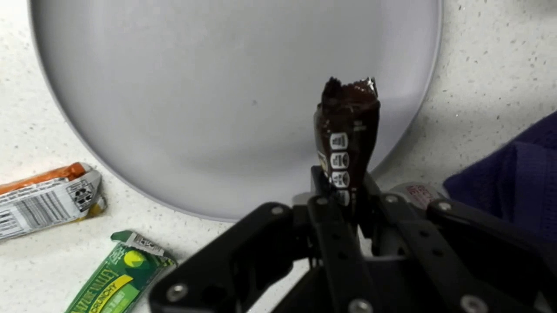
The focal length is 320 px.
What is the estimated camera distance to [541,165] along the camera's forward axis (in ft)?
0.690

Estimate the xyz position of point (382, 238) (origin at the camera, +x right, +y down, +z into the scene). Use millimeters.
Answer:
(37, 30, 116)

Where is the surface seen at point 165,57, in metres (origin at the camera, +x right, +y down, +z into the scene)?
(-0.080, -0.069, 0.222)

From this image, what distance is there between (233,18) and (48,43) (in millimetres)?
126

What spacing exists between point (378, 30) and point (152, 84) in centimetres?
16.1

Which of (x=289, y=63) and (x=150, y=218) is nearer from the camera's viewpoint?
(x=289, y=63)

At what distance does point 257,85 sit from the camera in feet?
0.746

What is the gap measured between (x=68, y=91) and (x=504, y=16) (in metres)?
0.303

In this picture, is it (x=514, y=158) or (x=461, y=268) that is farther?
(x=514, y=158)

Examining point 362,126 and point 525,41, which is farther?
point 525,41

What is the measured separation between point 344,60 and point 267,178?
0.339 feet

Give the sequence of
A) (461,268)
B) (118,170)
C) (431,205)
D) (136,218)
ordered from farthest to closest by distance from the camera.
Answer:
(136,218), (118,170), (431,205), (461,268)

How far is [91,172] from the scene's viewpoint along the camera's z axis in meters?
0.246

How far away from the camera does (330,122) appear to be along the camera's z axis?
13.9cm

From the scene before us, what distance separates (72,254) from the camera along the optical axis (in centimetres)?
27.4

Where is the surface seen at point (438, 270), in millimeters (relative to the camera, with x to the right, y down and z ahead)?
(41, 30, 83)

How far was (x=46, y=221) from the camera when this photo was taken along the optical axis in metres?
0.239

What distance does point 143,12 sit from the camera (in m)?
0.214

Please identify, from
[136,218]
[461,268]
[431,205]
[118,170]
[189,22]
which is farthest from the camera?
[136,218]

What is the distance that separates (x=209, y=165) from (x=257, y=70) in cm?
8.0

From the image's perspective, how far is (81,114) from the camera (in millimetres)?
230

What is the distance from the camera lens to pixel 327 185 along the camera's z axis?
0.481ft

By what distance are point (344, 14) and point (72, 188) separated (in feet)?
0.755
